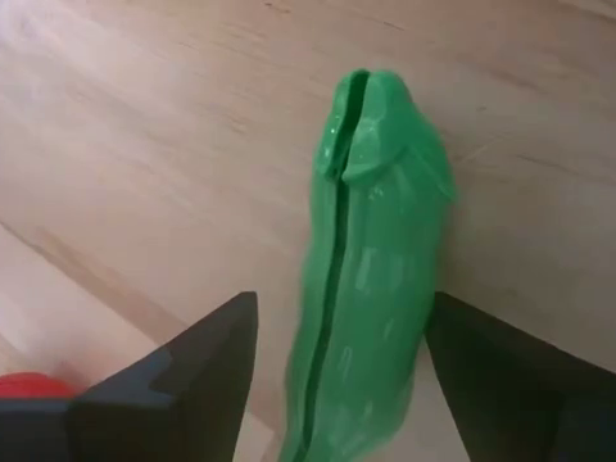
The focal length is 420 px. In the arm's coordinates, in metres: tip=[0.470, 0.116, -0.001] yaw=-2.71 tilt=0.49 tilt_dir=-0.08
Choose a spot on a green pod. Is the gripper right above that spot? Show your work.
Green pod: pixel (381, 181)
Where the gripper would land: (348, 304)
Gap right in the image ≈ 0.011 m
Gap up in the image ≈ 0.032 m
Image right, in the arm's axes = (cos(yaw), sin(yaw)) = (cos(-2.71), sin(-2.71)) = (-0.908, -0.418)
Image up, in the arm's axes = (-sin(yaw), cos(yaw)) = (0.418, -0.908)
Move = gap right · image right + gap up · image up = 0.011 · (-0.908, -0.418) + 0.032 · (0.418, -0.908) = (0.003, -0.034) m
New position = tip + move = (0.470, 0.116) + (0.003, -0.034) = (0.473, 0.082) m
Distance to move = √(0.003² + (-0.034)²) = 0.034 m
Lined up (within 0.02 m)? 0.034 ≥ 0.02, so no
